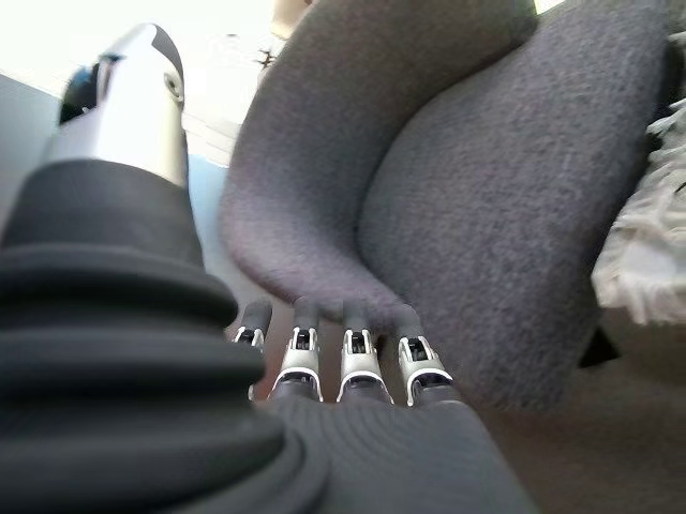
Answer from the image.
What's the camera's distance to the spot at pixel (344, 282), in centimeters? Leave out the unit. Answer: 54.3
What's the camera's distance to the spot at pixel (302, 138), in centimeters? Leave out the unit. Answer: 87.5
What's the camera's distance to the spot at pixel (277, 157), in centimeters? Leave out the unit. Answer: 86.8
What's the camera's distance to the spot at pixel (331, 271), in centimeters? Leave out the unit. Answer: 54.7
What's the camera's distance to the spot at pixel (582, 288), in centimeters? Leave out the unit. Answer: 38.8
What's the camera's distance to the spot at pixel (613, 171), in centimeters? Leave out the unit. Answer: 38.3
